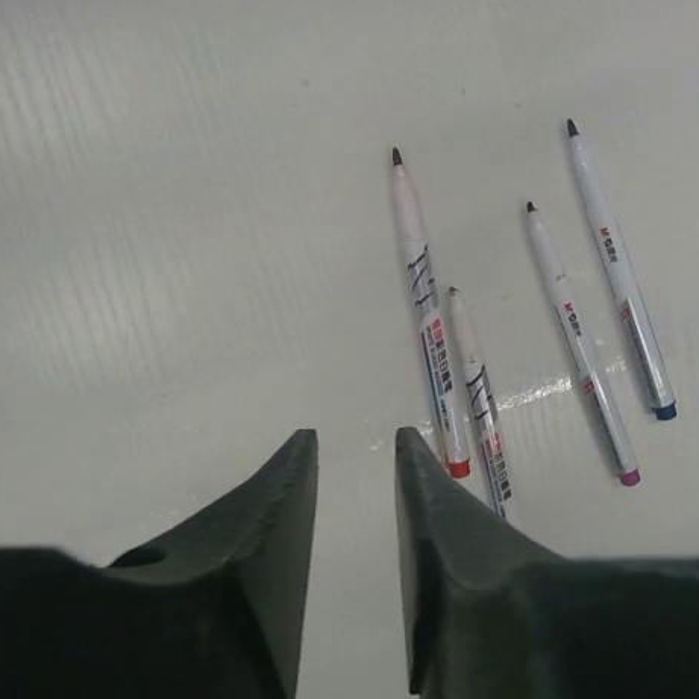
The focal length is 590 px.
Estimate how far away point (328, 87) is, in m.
0.22
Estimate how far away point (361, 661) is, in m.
0.26
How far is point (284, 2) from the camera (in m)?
0.21
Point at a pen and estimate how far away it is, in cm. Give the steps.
Position in the image: (554, 275)
Edges: (526, 208), (633, 484)
Size in pixels = sqrt((633 - 526)^2 + (484 - 208)^2) = 296 px
True size: about 12.9 cm
Distance from the camera = focal length * true size / size in pixels = 590 * 12.9 / 296 = 25.7 cm
